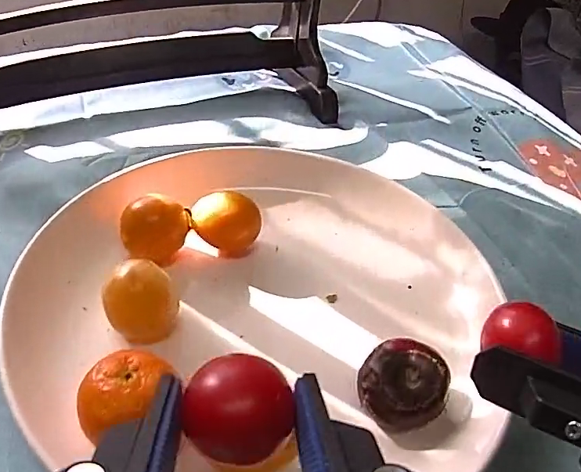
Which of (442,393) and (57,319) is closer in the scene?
(442,393)

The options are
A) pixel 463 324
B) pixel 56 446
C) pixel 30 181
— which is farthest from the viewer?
pixel 30 181

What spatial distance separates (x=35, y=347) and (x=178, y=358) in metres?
0.070

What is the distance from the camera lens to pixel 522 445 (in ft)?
0.683

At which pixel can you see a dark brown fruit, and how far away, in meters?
[402,386], 0.203 meters

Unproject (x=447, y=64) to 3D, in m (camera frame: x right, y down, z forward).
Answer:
(0.204, -0.219, 0.569)

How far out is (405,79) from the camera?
0.520 metres

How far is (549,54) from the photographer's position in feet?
3.248

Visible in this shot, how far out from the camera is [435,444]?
197 millimetres

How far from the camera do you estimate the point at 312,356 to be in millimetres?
235

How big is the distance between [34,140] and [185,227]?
199mm

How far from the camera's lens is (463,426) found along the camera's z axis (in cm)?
20.0

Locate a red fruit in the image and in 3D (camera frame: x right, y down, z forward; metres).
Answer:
[236,409], at (-0.012, 0.042, 0.110)

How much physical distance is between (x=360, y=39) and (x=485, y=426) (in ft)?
1.823

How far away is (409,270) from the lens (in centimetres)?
28.8

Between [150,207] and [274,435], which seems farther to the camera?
[150,207]

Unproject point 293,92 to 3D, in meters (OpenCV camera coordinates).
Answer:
(0.005, -0.147, 0.481)

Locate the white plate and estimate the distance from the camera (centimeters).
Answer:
(393, 253), 29.7 centimeters

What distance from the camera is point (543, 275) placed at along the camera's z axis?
11.77 inches

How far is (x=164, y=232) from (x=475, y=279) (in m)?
0.176
